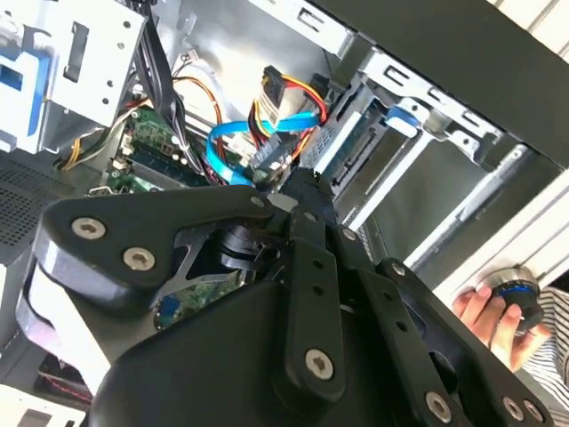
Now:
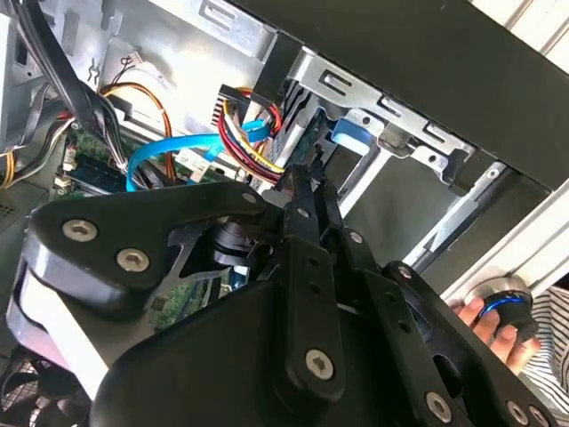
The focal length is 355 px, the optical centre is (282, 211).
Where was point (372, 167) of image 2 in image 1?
[413, 149]
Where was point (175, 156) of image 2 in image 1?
[229, 141]
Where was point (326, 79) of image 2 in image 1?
[389, 73]
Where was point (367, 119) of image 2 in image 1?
[416, 107]
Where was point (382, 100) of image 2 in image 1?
[431, 91]
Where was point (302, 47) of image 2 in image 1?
[372, 47]
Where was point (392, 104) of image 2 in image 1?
[439, 94]
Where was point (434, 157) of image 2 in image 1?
[467, 141]
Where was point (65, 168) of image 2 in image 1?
[124, 152]
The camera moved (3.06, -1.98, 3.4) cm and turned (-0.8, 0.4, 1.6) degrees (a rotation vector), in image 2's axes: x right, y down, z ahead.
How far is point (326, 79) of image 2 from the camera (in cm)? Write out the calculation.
Match in image 1: (389, 73)
Lens distortion: small
With the camera's turn undone = (389, 73) rotated by (0.8, -0.4, -1.6) degrees = (383, 65)
Parallax in x = 383 − 326 = 57 px
Pixels from centre = 383 − 282 = 101 px
Depth = (focal length × move right − pixels from centre × move ahead) / parallax = (355 × 3.06 − 101 × 3.4) / 57 = (1086.3 − 343.4) / 57 = 742.9 / 57 = 13.0 cm
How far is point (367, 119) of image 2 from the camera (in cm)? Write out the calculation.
Match in image 1: (416, 107)
Lens distortion: small
With the camera's turn undone = (416, 107) rotated by (0.8, -0.4, -1.6) degrees = (411, 98)
Parallax in x = 411 − 367 = 44 px
Pixels from centre = 411 − 282 = 129 px
Depth = (focal length × move right − pixels from centre × move ahead) / parallax = (355 × 3.06 − 129 × 3.4) / 44 = (1086.3 − 438.6) / 44 = 647.7 / 44 = 14.7 cm
